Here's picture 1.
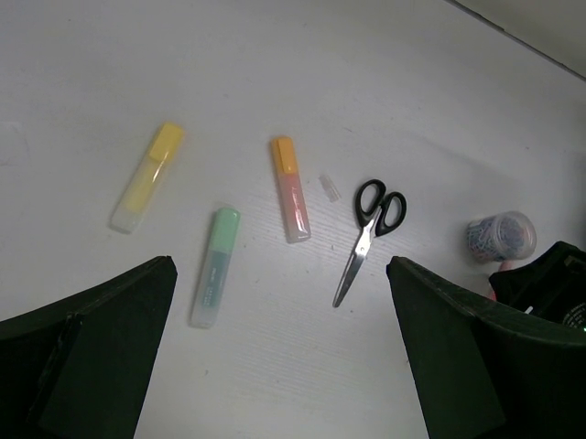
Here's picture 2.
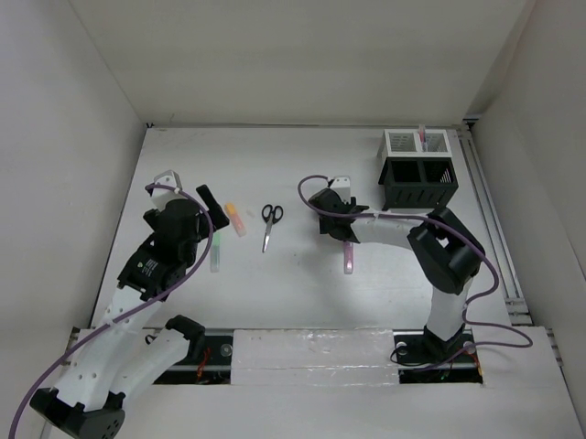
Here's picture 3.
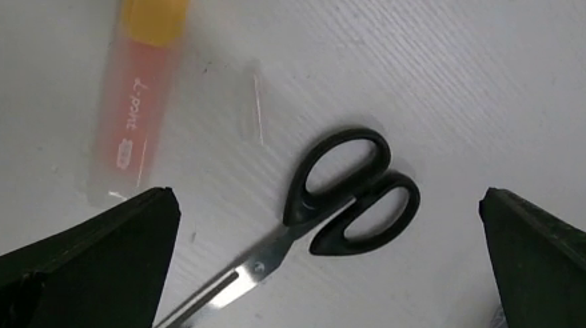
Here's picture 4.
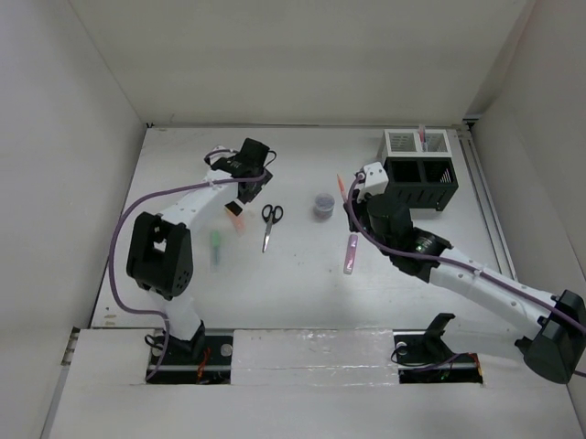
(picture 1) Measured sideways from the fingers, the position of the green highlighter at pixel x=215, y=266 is 3 inches to the left.
